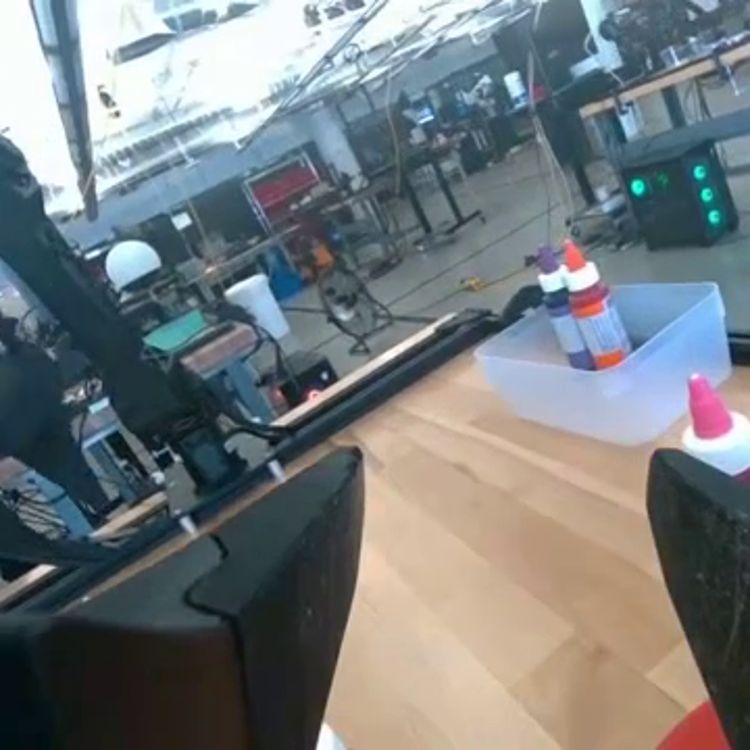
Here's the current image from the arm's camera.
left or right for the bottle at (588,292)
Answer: right
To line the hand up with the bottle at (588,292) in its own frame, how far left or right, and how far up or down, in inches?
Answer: right: 3.5; down: 2.6
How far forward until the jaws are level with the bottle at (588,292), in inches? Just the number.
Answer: 15.3
